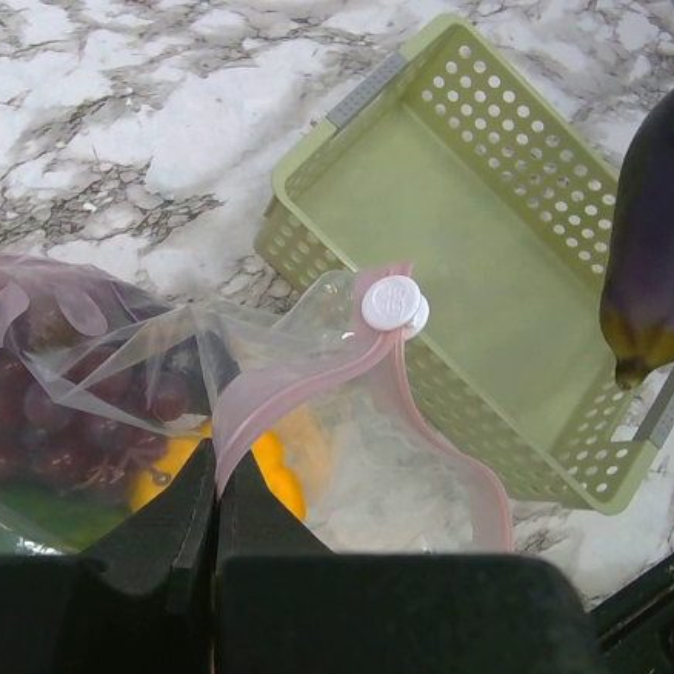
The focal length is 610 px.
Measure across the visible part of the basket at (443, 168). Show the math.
Actual span ≈ 29.8 cm
Opposite edges: (334, 109), (665, 439)
Span in the image = √((665 − 334)² + (439 − 109)²) = 467 px
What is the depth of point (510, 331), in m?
0.469
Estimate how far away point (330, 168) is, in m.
0.449
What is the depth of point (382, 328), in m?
0.151
